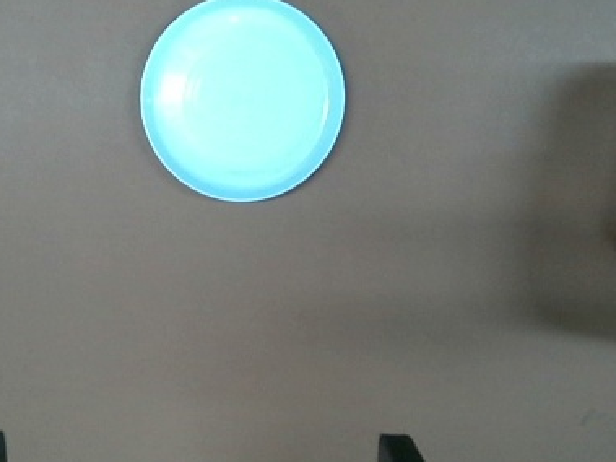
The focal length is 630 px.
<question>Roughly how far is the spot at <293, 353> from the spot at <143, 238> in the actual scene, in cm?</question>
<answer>18.5 centimetres</answer>
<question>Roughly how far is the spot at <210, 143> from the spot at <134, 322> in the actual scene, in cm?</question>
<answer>19.1 centimetres</answer>
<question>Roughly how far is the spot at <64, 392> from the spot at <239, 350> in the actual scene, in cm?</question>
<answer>18.4 centimetres</answer>
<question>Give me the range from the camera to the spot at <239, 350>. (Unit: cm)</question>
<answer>61.9 centimetres</answer>
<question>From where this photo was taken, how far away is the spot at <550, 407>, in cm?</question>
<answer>65.2 centimetres</answer>
